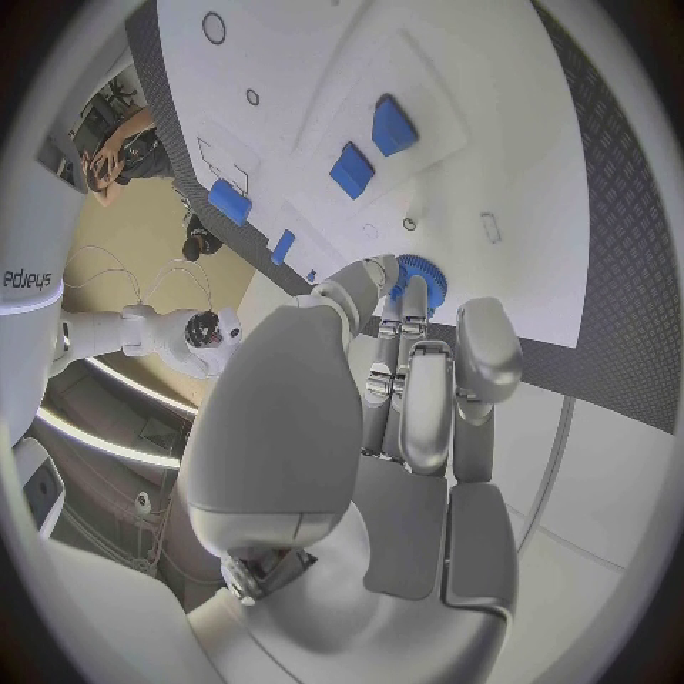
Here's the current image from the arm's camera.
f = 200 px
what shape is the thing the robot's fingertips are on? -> It's round with teeth around the rim, like a gear.
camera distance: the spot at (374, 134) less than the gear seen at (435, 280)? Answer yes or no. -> yes
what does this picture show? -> A fisheye wrist view of a robotic hand working with blue parts on a white table.
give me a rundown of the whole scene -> A grey robot hand is reaching over a white table and holding or touching a blue toothed part. Several other blue pieces are spread over the table, which has some outlines marked on it. Off to the left there's a white robot arm and hand, plus people in the background.
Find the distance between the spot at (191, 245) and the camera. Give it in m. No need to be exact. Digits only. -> 1.41
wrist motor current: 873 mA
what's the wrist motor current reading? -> 873 mA
